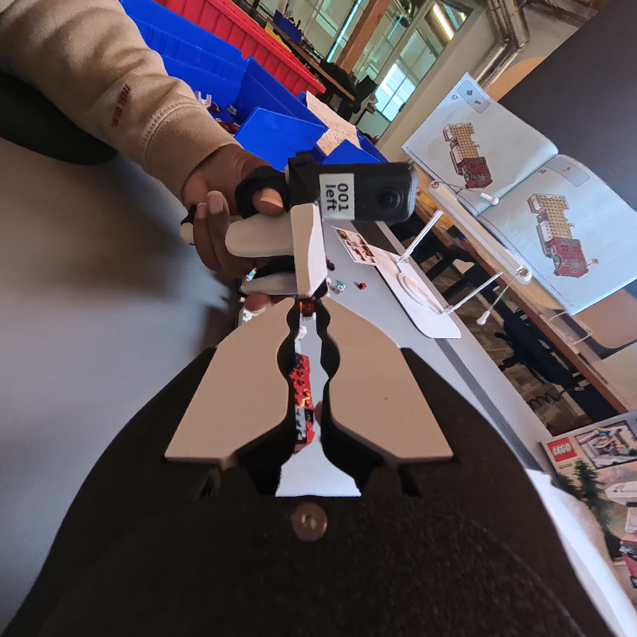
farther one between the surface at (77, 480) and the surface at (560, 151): the surface at (560, 151)
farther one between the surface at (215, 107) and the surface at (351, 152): the surface at (351, 152)
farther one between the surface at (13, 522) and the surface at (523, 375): the surface at (523, 375)
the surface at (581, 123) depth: 0.404 metres
